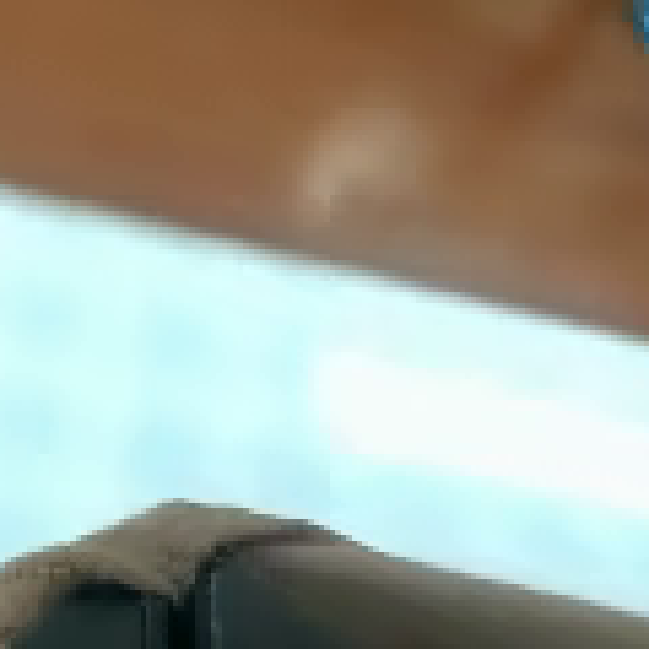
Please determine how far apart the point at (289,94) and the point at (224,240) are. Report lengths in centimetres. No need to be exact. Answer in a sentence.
In the real scene, the point at (289,94) and the point at (224,240) are separated by 14 centimetres, point to point.
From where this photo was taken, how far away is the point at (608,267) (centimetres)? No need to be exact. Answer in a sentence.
The z-distance from the camera to the point at (608,267) is 86 centimetres.
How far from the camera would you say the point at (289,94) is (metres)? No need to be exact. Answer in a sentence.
The camera is separated from the point at (289,94) by 0.85 metres.
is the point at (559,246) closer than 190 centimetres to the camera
yes
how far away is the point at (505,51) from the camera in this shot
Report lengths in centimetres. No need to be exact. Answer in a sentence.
The point at (505,51) appears at a camera distance of 95 centimetres.
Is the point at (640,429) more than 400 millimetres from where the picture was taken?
yes
